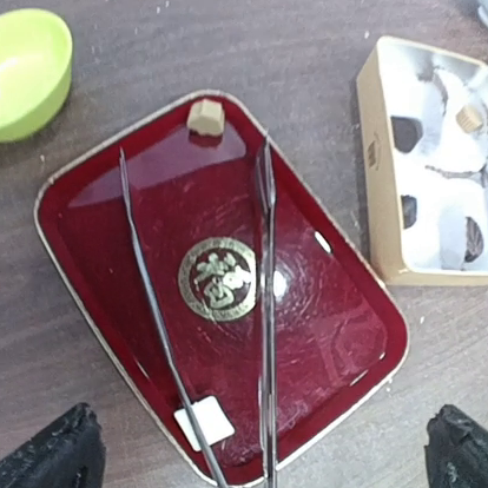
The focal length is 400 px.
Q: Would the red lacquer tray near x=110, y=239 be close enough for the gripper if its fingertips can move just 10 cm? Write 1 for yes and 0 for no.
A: 0
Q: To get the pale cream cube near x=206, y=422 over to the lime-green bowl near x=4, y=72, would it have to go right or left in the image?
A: left
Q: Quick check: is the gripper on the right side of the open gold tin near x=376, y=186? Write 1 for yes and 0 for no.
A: 0
